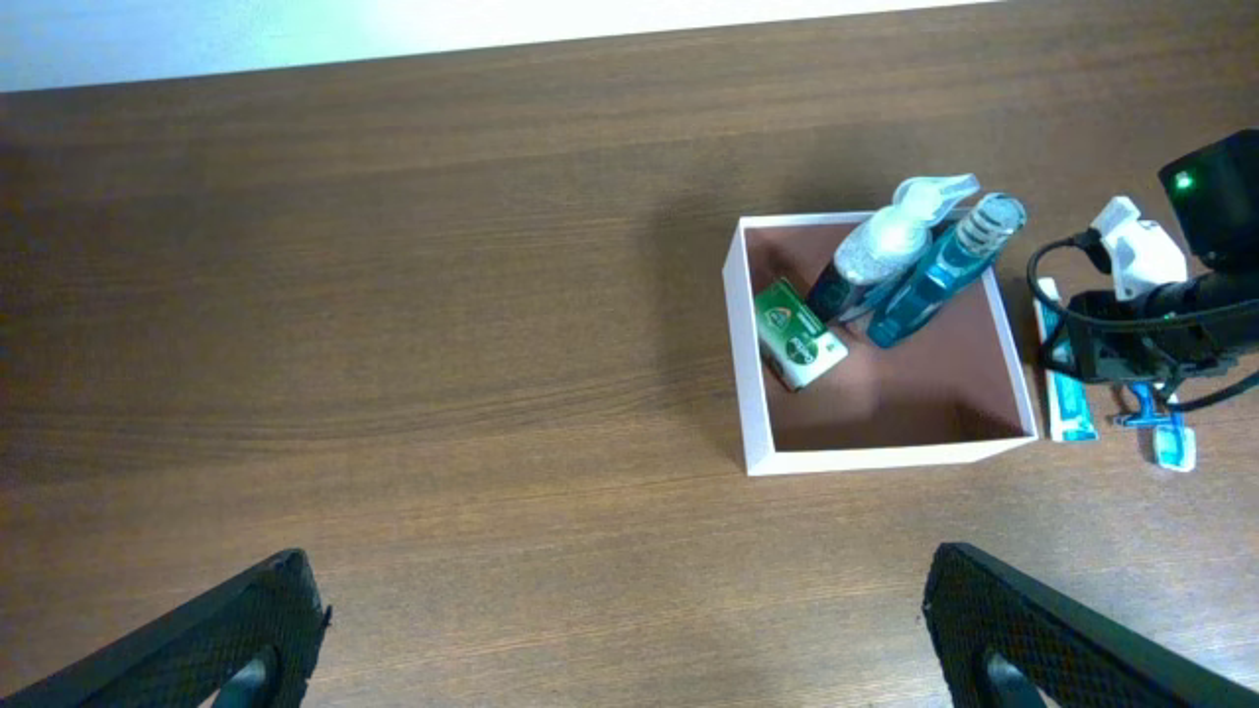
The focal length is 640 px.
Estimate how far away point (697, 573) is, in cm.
50.6
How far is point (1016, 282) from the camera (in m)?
0.594
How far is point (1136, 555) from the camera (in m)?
0.511
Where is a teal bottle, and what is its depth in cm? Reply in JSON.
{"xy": [964, 252], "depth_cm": 43.7}
